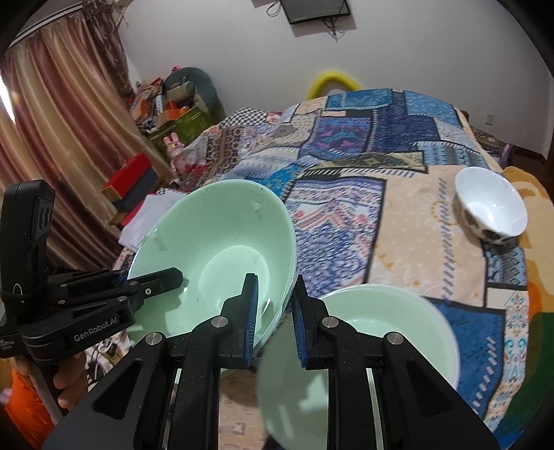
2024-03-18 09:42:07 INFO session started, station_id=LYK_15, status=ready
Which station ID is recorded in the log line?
The station ID recorded is LYK_15.
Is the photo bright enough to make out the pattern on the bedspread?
Yes, the room is well lit and the patchwork pattern is clear.
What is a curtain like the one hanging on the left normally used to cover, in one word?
Window
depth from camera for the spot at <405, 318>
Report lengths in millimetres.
168 millimetres
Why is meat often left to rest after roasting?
Resting helps the meat keep its juices when it is carved.
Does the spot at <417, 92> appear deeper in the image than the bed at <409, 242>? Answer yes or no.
Yes
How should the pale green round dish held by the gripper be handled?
Grip the rim gently and firmly.
